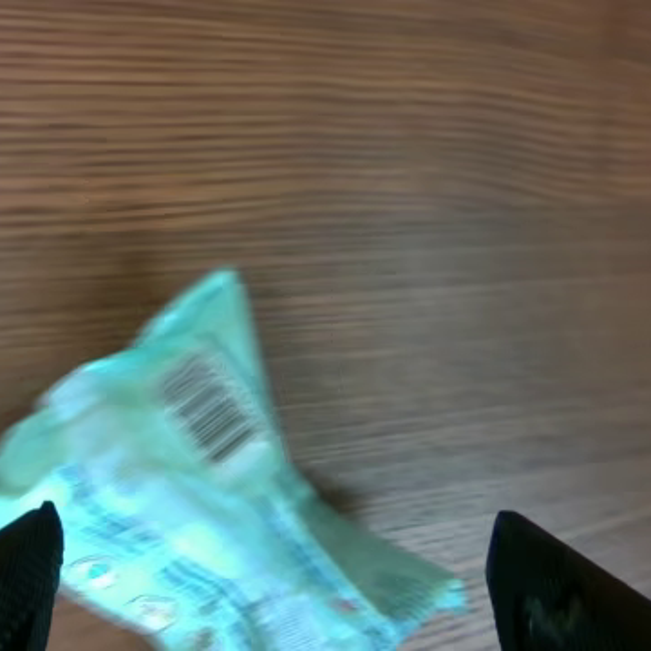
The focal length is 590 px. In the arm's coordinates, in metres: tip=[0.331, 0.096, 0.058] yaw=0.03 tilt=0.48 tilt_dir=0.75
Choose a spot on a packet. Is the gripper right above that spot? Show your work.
Packet: at (217, 561)
Spot straight below the gripper: (210, 457)
Gap right in the picture ≈ 0.002 m
Gap up in the picture ≈ -0.025 m
Picture right, in the arm's axes = (cos(yaw), sin(yaw)) = (cos(0.03), sin(0.03)) = (1.000, 0.030)
Picture up, in the arm's axes = (-sin(yaw), cos(yaw)) = (-0.030, 1.000)
Move = gap right * picture right + gap up * picture up = 0.002 * (1.000, 0.030) + (-0.025) * (-0.030, 1.000) = (0.003, -0.025) m
New position = tip + move = (0.331, 0.096) + (0.003, -0.025) = (0.334, 0.071) m
Distance to move = sqrt(0.003^2 + (-0.025)^2) = 0.025 m
Lined up (within 0.02 m)? 0.025 >= 0.02, so no
